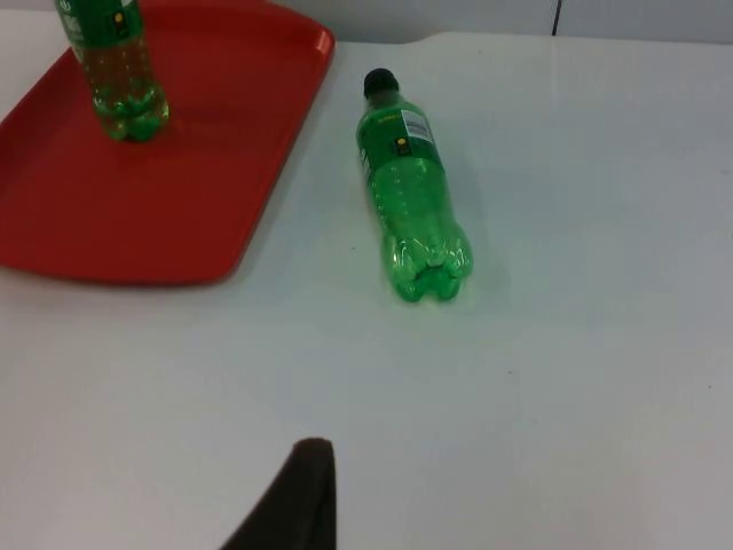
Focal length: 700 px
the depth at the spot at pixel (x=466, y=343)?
472 millimeters.

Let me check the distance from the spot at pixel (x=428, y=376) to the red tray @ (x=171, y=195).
265 millimeters.

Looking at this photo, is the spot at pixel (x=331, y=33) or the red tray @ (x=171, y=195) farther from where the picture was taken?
The spot at pixel (x=331, y=33).

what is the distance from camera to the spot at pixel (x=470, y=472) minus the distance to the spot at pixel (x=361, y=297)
-88 millimeters.

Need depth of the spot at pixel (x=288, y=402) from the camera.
446 millimeters.

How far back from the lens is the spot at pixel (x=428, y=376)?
456 millimeters.

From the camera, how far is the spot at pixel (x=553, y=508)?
397 millimeters.

